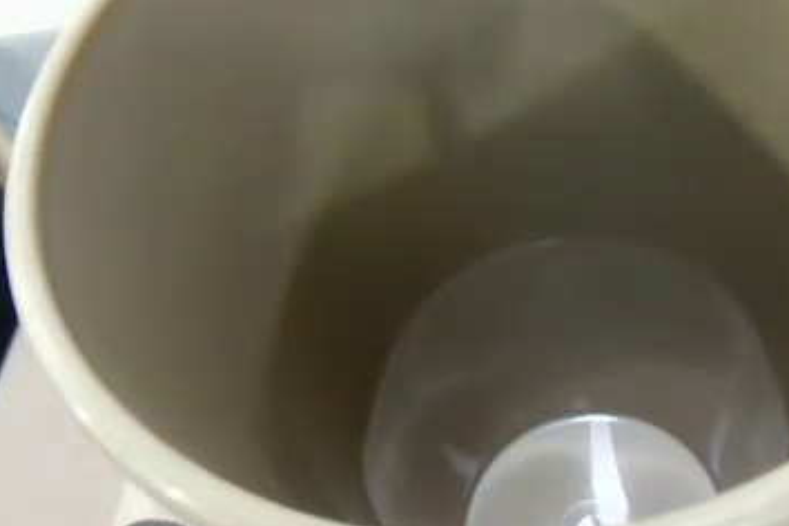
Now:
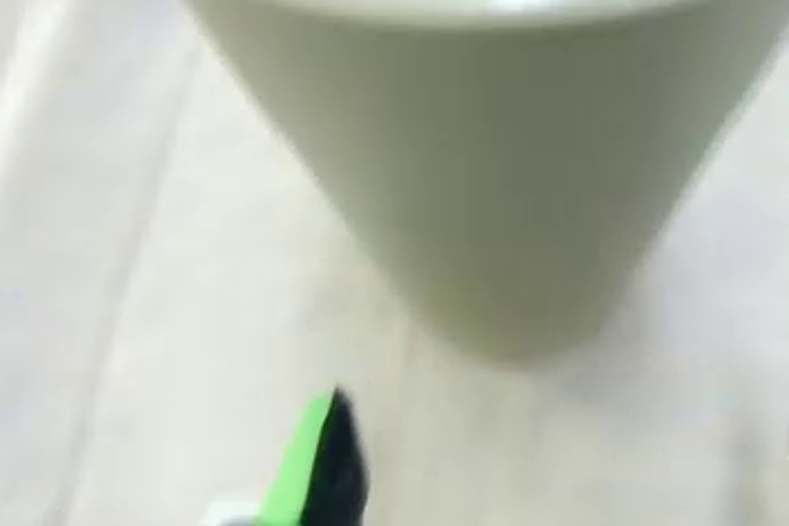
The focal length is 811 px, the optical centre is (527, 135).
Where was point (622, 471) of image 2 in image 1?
out of view
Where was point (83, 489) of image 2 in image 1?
out of view
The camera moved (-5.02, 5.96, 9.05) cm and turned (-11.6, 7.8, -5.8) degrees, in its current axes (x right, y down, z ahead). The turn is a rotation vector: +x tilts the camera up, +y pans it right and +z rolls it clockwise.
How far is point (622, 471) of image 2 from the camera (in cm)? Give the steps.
Same point in image 1: out of view, so can't triangulate
Depth by eye ≈ 18.9 cm
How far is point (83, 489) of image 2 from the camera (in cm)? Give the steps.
Same point in image 1: out of view, so can't triangulate
Depth by eye ≈ 17.8 cm
